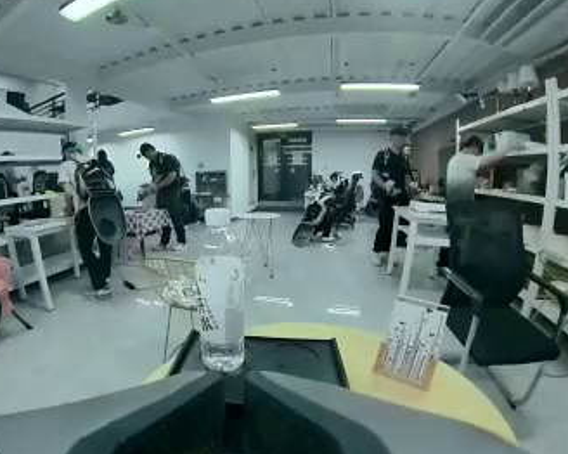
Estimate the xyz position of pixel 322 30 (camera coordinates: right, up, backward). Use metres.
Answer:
(0.520, 2.242, -2.680)

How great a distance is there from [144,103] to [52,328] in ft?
14.569

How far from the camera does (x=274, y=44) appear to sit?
323.6 centimetres

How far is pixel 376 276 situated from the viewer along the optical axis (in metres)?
2.963

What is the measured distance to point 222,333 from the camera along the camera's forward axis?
316mm

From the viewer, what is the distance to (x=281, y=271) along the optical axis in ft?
10.100

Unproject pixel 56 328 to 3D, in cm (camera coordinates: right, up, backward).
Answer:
(-176.1, -79.3, -147.6)

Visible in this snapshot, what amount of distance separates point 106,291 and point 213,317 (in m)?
2.426

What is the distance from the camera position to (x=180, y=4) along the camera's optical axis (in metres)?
2.131

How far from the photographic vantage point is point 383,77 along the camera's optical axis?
4.335 metres

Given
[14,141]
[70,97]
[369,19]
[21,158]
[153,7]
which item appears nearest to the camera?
[21,158]

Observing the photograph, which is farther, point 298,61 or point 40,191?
point 298,61

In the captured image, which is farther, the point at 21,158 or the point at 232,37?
the point at 232,37

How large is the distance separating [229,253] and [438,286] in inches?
116.10

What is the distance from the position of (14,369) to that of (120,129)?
5.554 m

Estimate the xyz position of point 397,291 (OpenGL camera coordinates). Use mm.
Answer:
(1155, -635, -2562)

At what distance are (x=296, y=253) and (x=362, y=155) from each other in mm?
2975

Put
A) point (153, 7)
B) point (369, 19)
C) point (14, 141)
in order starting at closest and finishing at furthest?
point (153, 7), point (369, 19), point (14, 141)

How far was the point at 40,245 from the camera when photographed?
253.3cm

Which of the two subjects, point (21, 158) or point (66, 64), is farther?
point (66, 64)

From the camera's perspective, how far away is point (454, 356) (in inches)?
62.73

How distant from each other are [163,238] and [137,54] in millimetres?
2823

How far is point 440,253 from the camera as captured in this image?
123.18 inches
